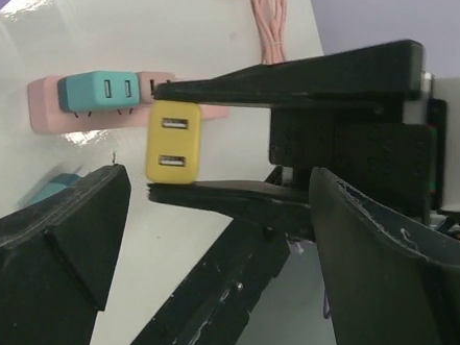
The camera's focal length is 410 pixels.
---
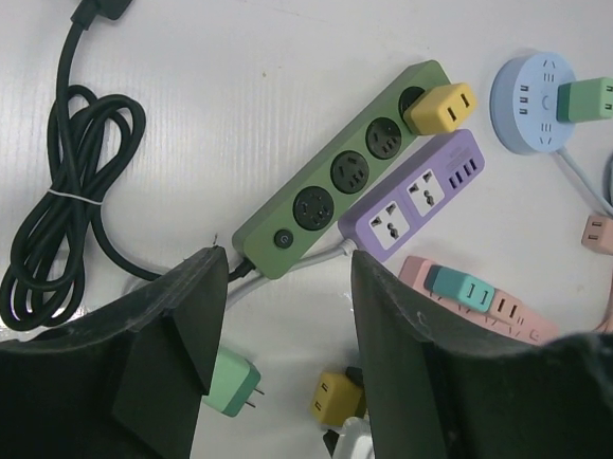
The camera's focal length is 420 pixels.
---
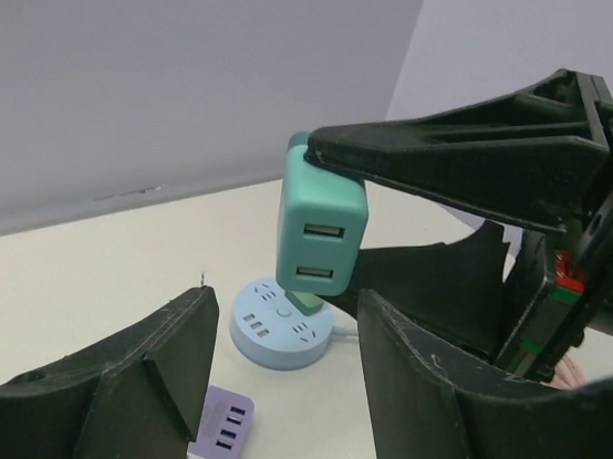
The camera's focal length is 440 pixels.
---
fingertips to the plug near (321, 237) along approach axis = 6 mm
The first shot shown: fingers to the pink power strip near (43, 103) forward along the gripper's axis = 116 mm
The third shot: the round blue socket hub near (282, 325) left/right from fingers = left: 13 mm
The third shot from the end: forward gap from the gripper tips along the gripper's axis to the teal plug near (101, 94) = 110 mm
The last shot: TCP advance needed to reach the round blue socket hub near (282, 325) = 133 mm
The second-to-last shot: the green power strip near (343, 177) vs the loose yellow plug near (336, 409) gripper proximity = the green power strip
